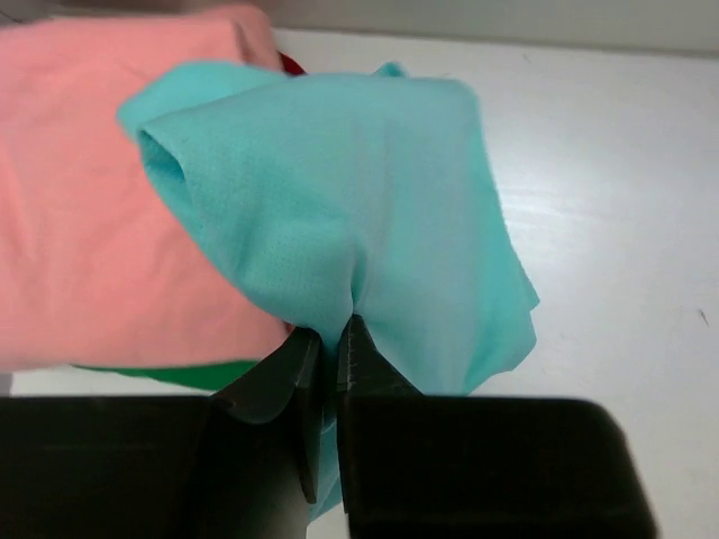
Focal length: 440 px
Say the depth of the surface at (180, 345). No need to be exact. Tell me briefly. Approximately 24 cm.
Depth reading at the surface at (531, 374)? No need to be exact. Answer in a sentence. Its depth is about 30 cm.
pink t-shirt visible? yep
